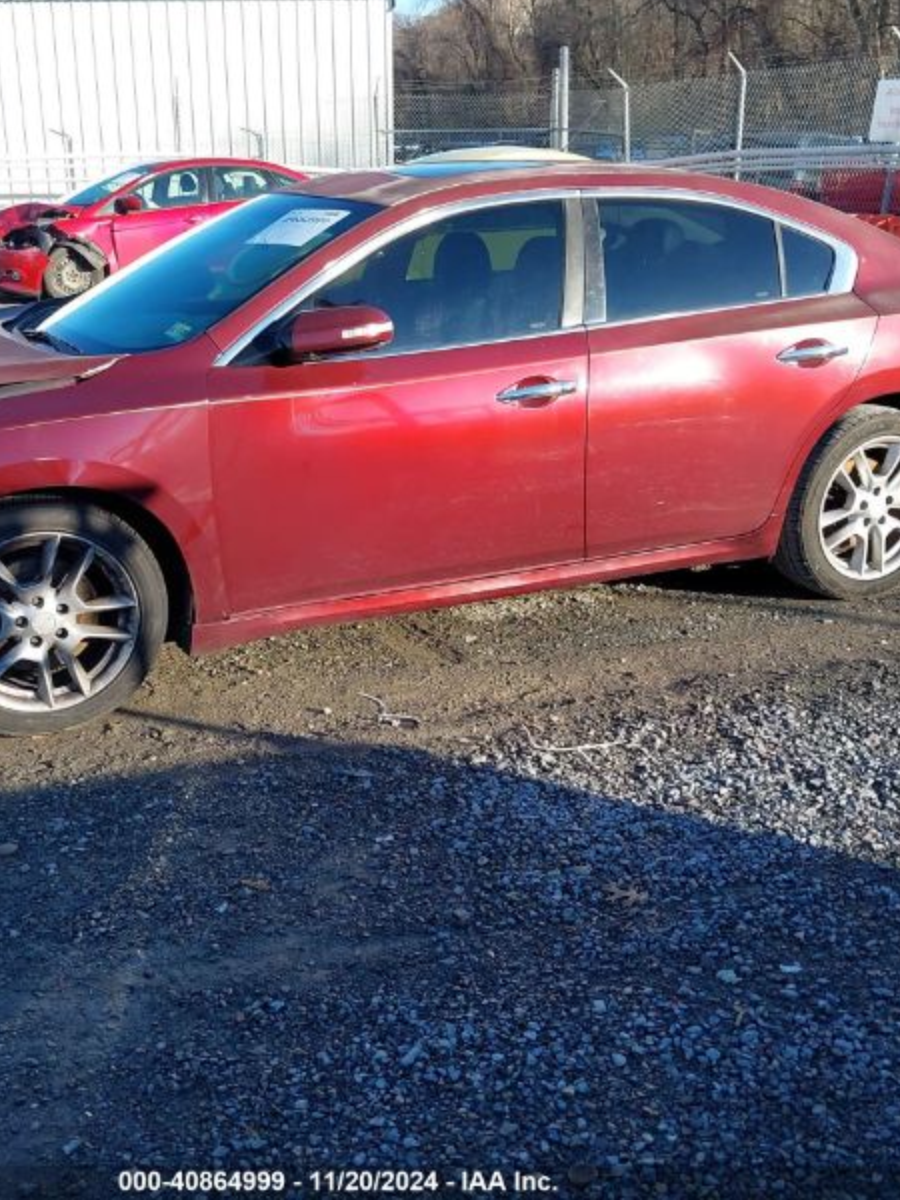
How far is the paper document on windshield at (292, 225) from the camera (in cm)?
453.5
